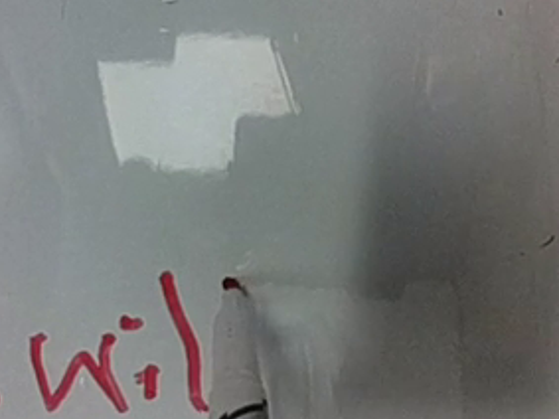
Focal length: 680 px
Pick the farther one: the marker at (238,416) or the spot at (123,277).
Answer: The spot at (123,277)
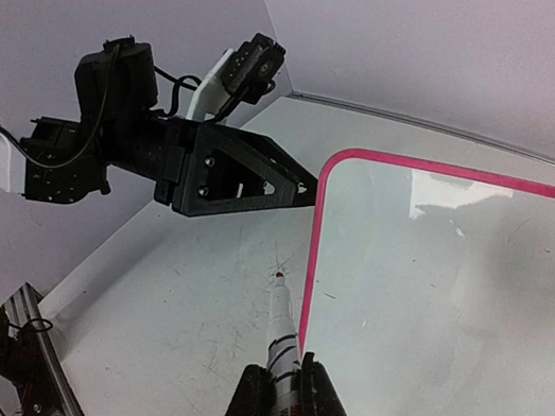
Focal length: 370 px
Pick the farther one: the marker at (281,328) or the spot at (155,256).
Answer: The spot at (155,256)
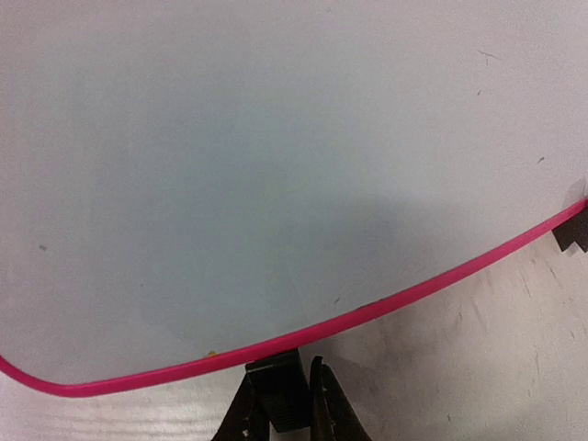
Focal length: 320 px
Pick the farther one: the spot at (430,251) or the whiteboard at (277,138).
Answer: The spot at (430,251)
